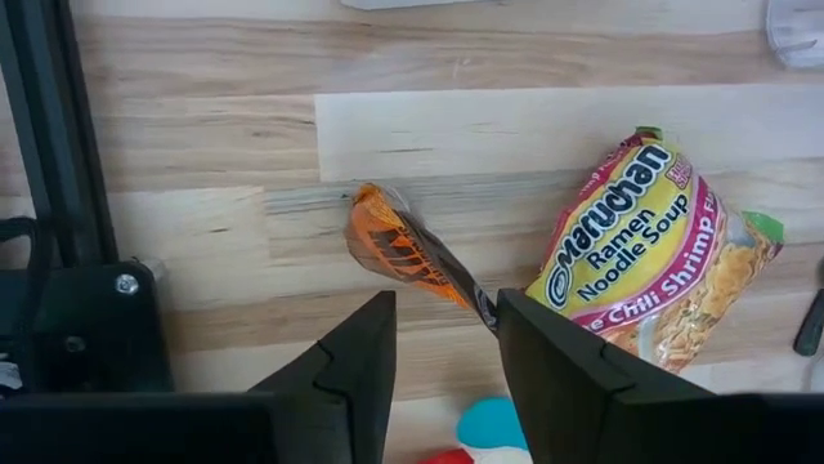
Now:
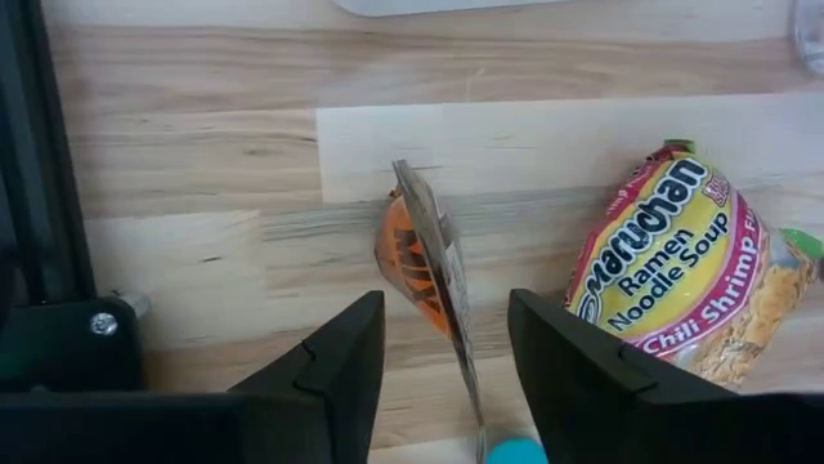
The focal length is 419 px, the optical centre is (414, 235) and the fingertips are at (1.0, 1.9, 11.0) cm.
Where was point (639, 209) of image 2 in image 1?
[608, 190]
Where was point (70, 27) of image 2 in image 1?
[93, 19]
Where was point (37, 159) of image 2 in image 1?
[68, 138]
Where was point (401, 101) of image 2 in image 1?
[394, 88]
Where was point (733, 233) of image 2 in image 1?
[692, 214]
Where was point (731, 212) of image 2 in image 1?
[692, 194]
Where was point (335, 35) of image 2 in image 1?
[335, 26]
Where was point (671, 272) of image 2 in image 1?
[634, 248]
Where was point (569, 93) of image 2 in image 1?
[550, 82]
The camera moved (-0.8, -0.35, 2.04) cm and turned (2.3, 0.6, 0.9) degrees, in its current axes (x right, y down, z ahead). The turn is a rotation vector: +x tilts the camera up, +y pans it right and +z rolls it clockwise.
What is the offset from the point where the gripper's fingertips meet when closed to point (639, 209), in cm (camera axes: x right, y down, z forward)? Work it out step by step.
In image 1: (608, 190)
Lens distortion: small
Without the rotation = (608, 190) rotated by (-2.3, -0.6, -0.9) degrees = (601, 204)
Disparity in x = 601 - 639 = -38 px
Pixels from centre = 601 - 414 = 187 px
Depth = (focal length · move right - pixels from centre · move ahead) / disparity = (419 · (-0.8) - 187 · 2.04) / (-38) = (-335.2 - 381.48) / (-38) = -716.68 / (-38) = 18.9 cm
Right of the camera = (x - centre x) · depth / focal length = (639 - 414) · 18.9 / 419 = 10.1 cm
Down from the camera = (y - centre y) · depth / focal length = (209 - 235) · 18.9 / 419 = -1.2 cm
From the fingertips = (right, down, depth) - fingertips = (10.1, -1.2, 18.9) - (1.0, 1.9, 11.0) = (9.1, -3.1, 7.9) cm
Would closing now pinch that exact spot? no
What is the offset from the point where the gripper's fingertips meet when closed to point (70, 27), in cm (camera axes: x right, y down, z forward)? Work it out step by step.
In image 1: (93, 19)
Lens distortion: small
Without the rotation = (93, 19) rotated by (-2.3, -0.6, -0.9) degrees = (89, 43)
Disparity in x = 89 - 70 = 19 px
Pixels from centre = 89 - 414 = -325 px
Depth = (focal length · move right - pixels from centre · move ahead) / disparity = (419 · (-0.8) - (-325) · 2.04) / 19 = (-335.2 - (-663)) / 19 = 327.8 / 19 = 17.3 cm
Right of the camera ≈ -14.4 cm
Down from the camera ≈ -8.7 cm
From the fingertips = (right, down, depth) - fingertips = (-14.4, -8.7, 17.3) - (1.0, 1.9, 11.0) = (-15.4, -10.6, 6.3) cm
Would closing now pinch that exact spot? no
